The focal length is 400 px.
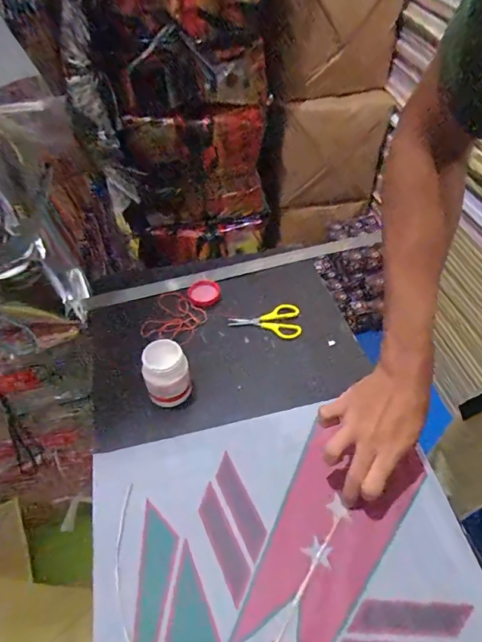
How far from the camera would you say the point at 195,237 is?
141.3 cm

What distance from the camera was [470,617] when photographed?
39.1 centimetres

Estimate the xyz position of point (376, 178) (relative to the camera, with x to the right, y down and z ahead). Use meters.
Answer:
(0.515, -0.542, 1.532)

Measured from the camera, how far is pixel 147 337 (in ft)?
2.071

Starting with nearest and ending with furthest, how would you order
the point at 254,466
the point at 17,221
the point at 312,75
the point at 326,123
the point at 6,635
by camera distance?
the point at 254,466 → the point at 17,221 → the point at 6,635 → the point at 312,75 → the point at 326,123

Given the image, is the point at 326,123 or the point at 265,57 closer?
the point at 265,57

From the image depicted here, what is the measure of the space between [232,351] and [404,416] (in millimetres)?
271

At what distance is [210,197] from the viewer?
1.295m

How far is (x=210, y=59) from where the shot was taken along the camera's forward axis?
34.26 inches

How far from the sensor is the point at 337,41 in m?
1.159

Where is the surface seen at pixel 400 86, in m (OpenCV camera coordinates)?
(0.531, -0.780, 1.345)

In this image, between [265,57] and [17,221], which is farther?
[265,57]

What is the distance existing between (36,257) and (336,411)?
18.55 inches

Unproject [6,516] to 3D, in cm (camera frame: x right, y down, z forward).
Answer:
(-53.2, 44.3, 91.6)

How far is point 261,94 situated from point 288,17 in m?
0.180

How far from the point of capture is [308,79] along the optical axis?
1170 mm

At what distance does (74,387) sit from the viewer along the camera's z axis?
2.535ft

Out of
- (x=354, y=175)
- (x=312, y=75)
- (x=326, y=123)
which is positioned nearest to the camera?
(x=312, y=75)

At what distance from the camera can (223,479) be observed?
484 mm

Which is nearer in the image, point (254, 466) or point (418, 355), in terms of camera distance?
point (418, 355)

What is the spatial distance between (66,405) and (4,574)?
45.3 centimetres

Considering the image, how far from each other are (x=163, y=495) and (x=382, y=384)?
0.282m

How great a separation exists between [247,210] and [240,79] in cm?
42.9
